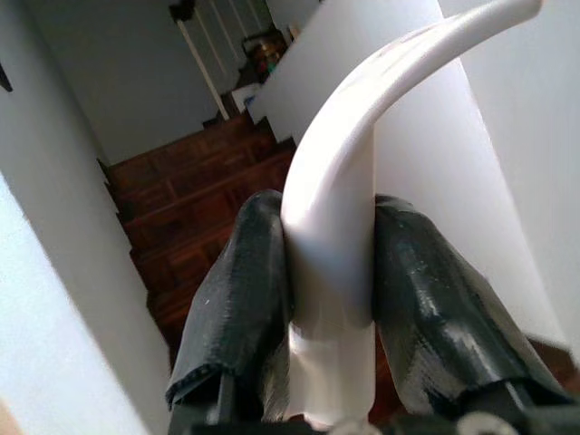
how far is it point (394, 96) to point (379, 214)
Report lengths in mm.
25 millimeters
Is point (67, 398) farther from the camera than point (379, 214)?
(a) No
(b) Yes
b
Please tell me the depth of point (503, 195) as seen from the camera.
(a) 871 millimeters
(b) 531 millimeters
(c) 323 millimeters
a
Depth of point (394, 96) from the viewer?
(a) 129 millimeters
(b) 32 millimeters
(c) 16 millimeters
(d) 64 millimeters
d
For this image, determine the depth of point (69, 387).
(a) 276 millimeters
(b) 1257 millimeters
(c) 589 millimeters
c
Under 42 millimeters from the camera, point (333, 407)?
(a) Yes
(b) No
b
Let me know whether point (459, 142) is farther from the camera than 500 millimeters.
(a) Yes
(b) No
a
